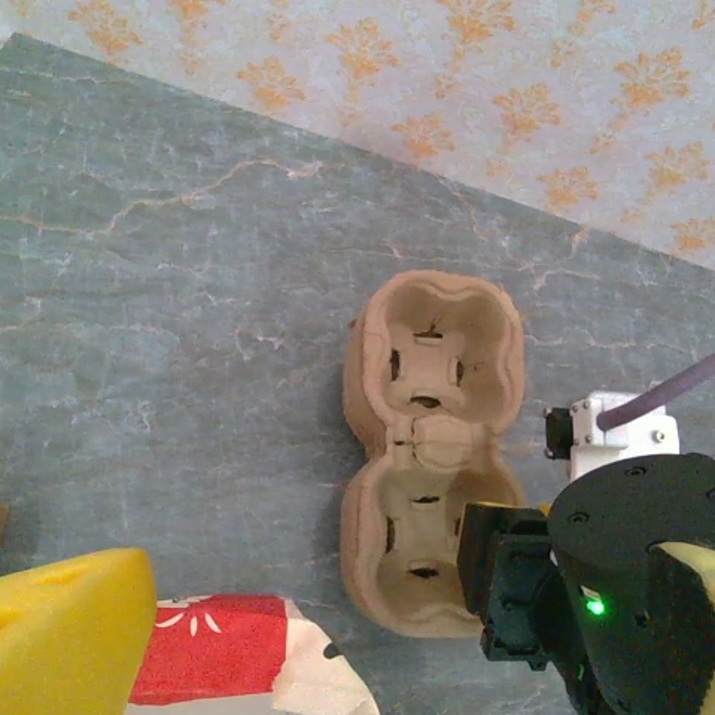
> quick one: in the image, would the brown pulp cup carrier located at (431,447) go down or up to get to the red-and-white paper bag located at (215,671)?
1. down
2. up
1
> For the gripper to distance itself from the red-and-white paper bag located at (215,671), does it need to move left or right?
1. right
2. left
1
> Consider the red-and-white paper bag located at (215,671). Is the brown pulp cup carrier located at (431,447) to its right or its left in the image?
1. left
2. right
2
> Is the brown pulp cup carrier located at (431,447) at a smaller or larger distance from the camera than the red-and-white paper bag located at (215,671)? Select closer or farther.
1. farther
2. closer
1
